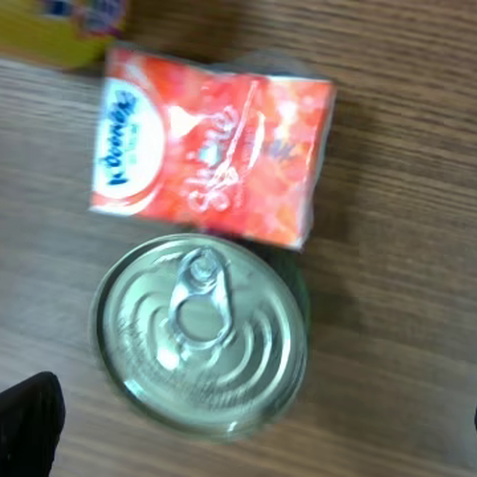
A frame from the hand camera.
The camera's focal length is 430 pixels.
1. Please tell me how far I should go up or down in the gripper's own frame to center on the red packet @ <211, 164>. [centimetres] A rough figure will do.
4 up
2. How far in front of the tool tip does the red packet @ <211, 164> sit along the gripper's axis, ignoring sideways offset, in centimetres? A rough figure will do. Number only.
6
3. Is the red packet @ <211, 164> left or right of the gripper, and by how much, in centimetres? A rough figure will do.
2 to the left
